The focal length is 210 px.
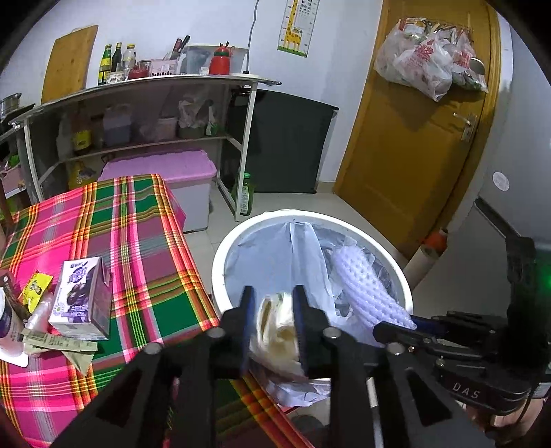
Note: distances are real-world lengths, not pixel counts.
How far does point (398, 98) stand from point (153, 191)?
1.376 metres

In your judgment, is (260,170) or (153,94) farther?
(260,170)

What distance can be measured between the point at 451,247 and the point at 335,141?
1.132 m

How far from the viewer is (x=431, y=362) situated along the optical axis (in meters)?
0.085

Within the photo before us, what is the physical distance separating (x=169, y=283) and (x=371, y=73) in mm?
1616

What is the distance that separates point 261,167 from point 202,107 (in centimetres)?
52.8

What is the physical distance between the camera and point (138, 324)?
0.146 m

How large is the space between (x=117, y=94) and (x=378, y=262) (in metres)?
1.251

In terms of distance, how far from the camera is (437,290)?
1.768 feet

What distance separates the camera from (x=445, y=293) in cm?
51.0

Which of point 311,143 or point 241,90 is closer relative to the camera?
point 241,90

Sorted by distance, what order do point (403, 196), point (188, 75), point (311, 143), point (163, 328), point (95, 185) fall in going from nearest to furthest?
point (163, 328)
point (95, 185)
point (188, 75)
point (403, 196)
point (311, 143)

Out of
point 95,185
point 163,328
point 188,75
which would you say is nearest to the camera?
point 163,328

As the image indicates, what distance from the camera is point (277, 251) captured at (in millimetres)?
314

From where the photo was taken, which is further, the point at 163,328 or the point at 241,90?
the point at 241,90

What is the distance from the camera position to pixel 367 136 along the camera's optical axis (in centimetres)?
122.3

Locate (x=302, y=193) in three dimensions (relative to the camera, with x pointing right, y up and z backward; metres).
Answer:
(0.221, 0.312, -1.502)

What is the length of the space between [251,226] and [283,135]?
110.0 centimetres

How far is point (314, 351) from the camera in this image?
0.245 ft

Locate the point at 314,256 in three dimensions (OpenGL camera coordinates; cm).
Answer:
(6.9, -3.2, -33.8)

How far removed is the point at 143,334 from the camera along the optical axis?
0.141m

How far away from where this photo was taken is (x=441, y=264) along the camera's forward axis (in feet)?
1.722

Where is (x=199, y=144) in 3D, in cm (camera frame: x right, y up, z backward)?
(-41.3, 52.3, -107.6)
